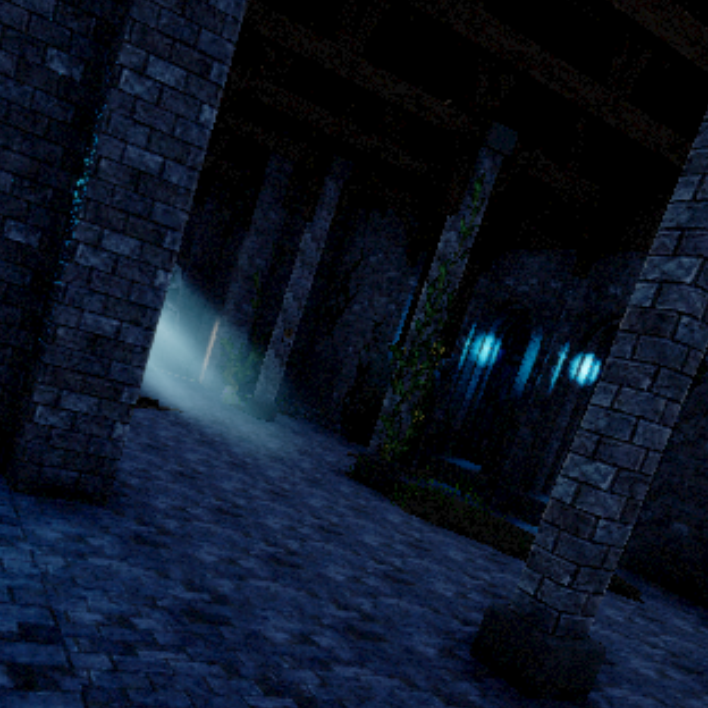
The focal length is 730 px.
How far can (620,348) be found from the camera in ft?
20.5

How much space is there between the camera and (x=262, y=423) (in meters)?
18.9

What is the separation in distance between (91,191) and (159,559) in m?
3.36

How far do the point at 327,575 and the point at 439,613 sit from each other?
117 cm

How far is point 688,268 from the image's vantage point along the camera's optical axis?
6.03 metres

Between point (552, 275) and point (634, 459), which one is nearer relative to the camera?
point (634, 459)

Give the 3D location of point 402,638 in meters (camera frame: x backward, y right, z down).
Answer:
(-6.13, 0.40, 2.48)

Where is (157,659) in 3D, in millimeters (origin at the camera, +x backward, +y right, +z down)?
(-4178, -1222, 1908)

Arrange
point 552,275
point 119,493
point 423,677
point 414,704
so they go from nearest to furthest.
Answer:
point 414,704 → point 423,677 → point 119,493 → point 552,275

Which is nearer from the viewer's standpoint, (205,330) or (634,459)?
(634,459)

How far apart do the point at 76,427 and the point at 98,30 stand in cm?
366

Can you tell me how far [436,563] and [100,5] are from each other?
7.25 m

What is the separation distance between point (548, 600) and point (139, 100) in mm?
5537

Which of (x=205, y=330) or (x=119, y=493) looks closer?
(x=119, y=493)

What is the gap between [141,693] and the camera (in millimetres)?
3719

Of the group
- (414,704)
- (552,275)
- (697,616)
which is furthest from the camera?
(552,275)

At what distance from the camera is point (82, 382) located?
21.9 feet

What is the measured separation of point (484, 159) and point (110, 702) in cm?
1297

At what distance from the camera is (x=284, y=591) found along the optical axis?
20.7ft

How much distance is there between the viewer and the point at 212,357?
2411 cm

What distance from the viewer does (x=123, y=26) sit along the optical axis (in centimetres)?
670

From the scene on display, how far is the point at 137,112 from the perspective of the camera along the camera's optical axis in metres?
6.66

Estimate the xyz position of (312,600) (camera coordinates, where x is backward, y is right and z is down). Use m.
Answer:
(-6.31, -0.39, 2.23)
